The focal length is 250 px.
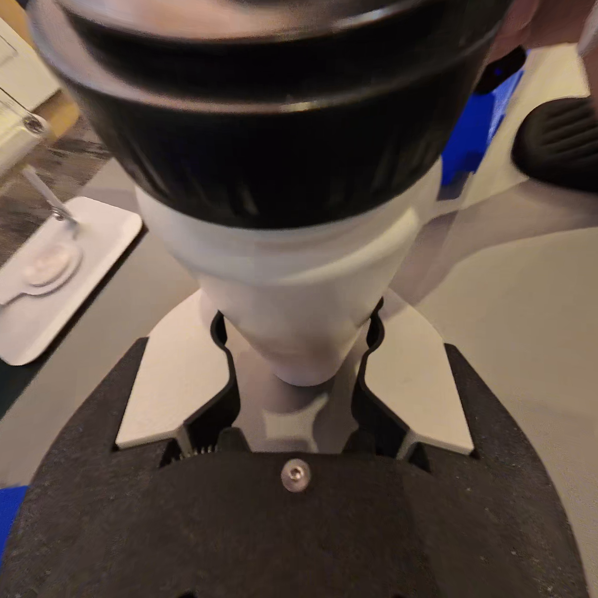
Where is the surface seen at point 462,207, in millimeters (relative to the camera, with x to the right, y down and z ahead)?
(177, -99, 270)

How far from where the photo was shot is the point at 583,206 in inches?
9.72

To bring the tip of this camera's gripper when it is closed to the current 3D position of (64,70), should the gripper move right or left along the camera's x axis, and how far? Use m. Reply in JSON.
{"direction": "left", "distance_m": 0.028}

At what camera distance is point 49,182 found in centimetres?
175.9

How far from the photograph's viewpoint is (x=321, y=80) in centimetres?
2.8

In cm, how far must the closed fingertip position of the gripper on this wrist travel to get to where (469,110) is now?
21.1

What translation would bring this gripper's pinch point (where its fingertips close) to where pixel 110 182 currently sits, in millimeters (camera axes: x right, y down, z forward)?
(-297, -175, 252)

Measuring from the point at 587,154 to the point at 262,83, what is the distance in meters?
0.383

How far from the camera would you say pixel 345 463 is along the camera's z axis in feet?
0.169

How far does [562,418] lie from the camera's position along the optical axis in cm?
18.3

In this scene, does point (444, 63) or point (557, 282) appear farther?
point (557, 282)

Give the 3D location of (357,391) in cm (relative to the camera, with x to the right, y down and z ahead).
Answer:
(1.7, 2.7, 7.4)

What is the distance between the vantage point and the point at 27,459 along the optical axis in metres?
0.237

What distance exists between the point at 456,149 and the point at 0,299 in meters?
0.551

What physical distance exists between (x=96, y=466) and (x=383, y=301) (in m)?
0.104

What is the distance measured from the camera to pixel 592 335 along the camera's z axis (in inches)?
7.90

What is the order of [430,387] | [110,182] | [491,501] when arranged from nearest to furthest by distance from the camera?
[491,501]
[430,387]
[110,182]

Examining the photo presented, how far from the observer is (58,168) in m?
1.807

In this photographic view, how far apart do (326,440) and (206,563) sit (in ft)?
0.601

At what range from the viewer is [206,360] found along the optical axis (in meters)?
0.079

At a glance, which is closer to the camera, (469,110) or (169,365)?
(169,365)

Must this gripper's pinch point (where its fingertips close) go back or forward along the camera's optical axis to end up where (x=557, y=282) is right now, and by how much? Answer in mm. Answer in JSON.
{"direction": "forward", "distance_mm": 78}

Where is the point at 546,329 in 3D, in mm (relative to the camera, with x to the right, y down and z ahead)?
(206, 25, 208)

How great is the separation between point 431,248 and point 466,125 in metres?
0.106

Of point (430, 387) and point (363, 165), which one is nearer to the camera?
point (363, 165)

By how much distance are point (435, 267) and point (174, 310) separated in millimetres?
238

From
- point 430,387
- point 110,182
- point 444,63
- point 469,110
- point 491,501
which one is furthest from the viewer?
point 110,182
